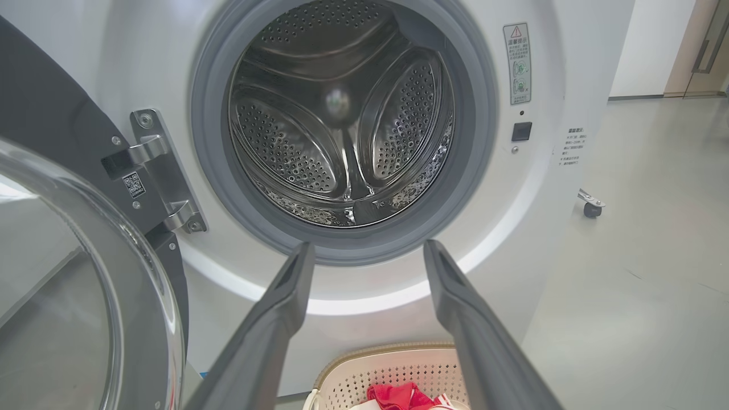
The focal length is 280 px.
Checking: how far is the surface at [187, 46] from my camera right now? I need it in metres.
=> About 0.248 m.
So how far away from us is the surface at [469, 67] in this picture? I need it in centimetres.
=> About 28.6 cm.
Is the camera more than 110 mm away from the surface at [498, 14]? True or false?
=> True.
